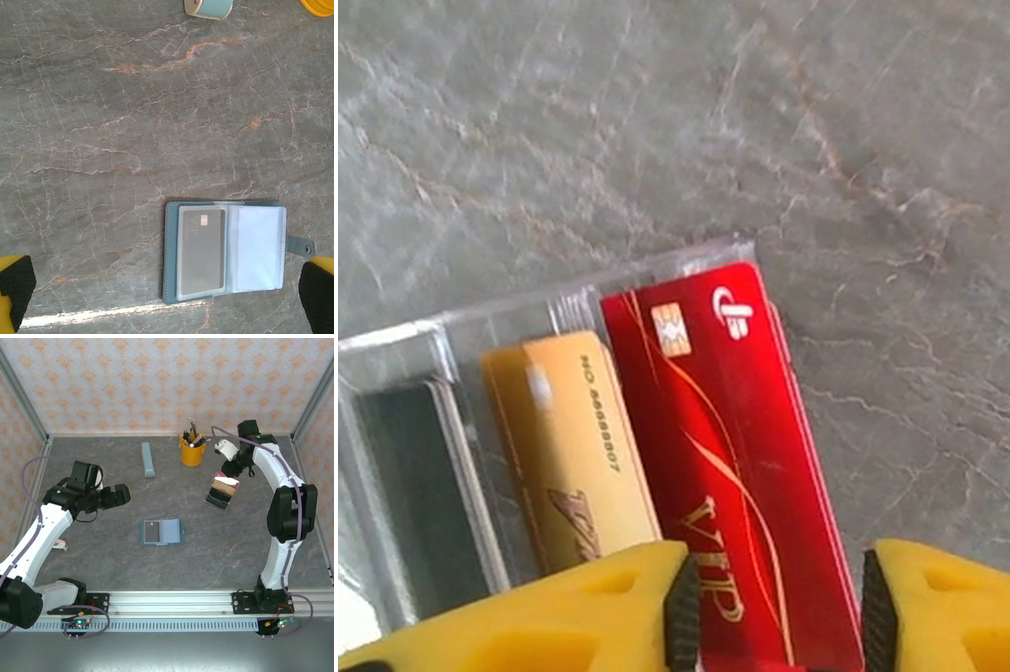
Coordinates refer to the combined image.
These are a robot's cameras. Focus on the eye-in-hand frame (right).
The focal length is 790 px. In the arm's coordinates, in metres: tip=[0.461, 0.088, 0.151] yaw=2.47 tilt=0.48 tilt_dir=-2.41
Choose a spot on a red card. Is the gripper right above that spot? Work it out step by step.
Red card: at (732, 448)
Where the gripper would land: (753, 460)
Gap right in the image ~ -0.004 m
Gap up in the image ~ 0.002 m
Image right, in the arm's axes = (cos(yaw), sin(yaw)) = (cos(2.47), sin(2.47)) = (-0.783, 0.622)
Image up, in the arm's axes = (-sin(yaw), cos(yaw)) = (-0.622, -0.783)
Move = gap right * image right + gap up * image up = -0.004 * (-0.783, 0.622) + 0.002 * (-0.622, -0.783) = (0.002, -0.004) m
Target = tip + move = (0.461, 0.088) + (0.002, -0.004) = (0.463, 0.084) m
Length of the move = sqrt(0.002**2 + (-0.004)**2) = 0.004 m
Lined up (within 0.02 m)? 0.004 < 0.02, so yes
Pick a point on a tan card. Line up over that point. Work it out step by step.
Tan card: at (574, 456)
Where the gripper would land: (753, 460)
Gap right in the image ~ -0.039 m
Gap up in the image ~ -0.001 m
Image right, in the arm's axes = (cos(yaw), sin(yaw)) = (cos(2.47), sin(2.47)) = (-0.783, 0.622)
Image up, in the arm's axes = (-sin(yaw), cos(yaw)) = (-0.622, -0.783)
Move = gap right * image right + gap up * image up = -0.039 * (-0.783, 0.622) + (-0.001) * (-0.622, -0.783) = (0.031, -0.023) m
Target = tip + move = (0.461, 0.088) + (0.031, -0.023) = (0.492, 0.065) m
Length of the move = sqrt(0.031**2 + (-0.023)**2) = 0.039 m
Lined up already (within 0.02 m)? 0.039 >= 0.02, so no
